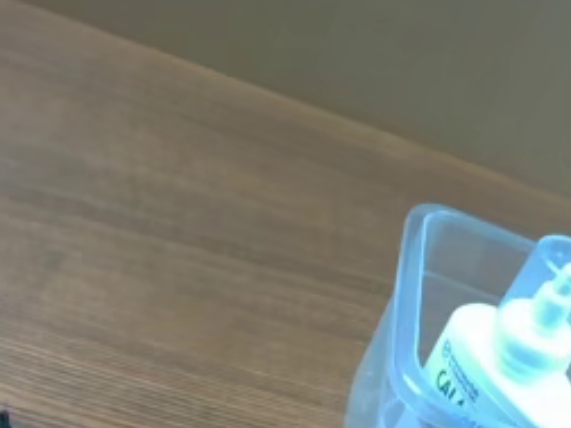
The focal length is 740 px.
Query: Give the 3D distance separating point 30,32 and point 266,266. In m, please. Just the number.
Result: 0.276
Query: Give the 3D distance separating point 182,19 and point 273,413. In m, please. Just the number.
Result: 0.363
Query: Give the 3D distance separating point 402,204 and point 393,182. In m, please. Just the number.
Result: 0.032
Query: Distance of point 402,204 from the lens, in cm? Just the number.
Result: 53.0
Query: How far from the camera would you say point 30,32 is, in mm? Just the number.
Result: 558
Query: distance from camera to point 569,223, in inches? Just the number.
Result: 23.7
